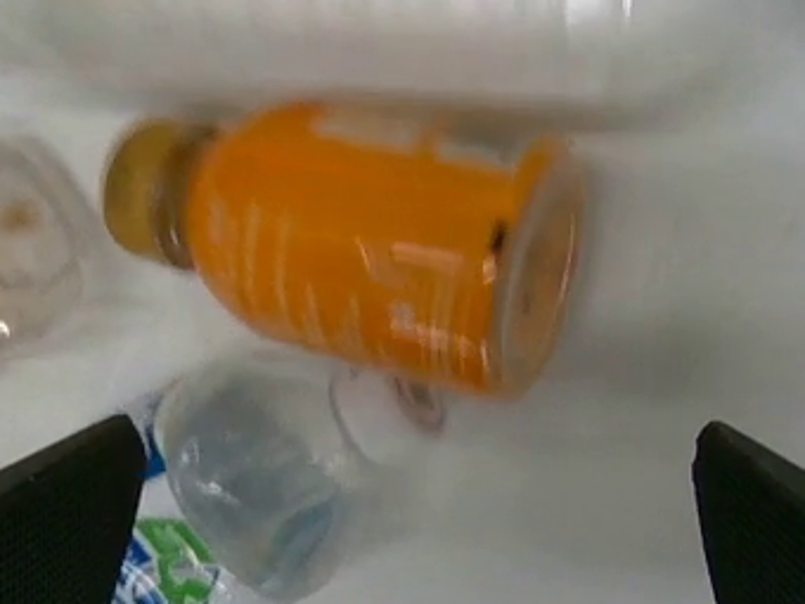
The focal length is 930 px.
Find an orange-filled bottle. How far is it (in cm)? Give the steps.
Pixel: (377, 238)
Endpoints: (317, 348), (360, 111)
Size in pixels = √((360 - 317)² + (348 - 111)²) = 241 px
Actual size ≈ 5.6 cm
Depth = focal length × actual size / size in pixels = 930 × 5.6 / 241 = 21.6 cm
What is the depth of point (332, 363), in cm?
25.6
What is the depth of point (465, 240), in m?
0.191
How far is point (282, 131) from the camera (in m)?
0.214
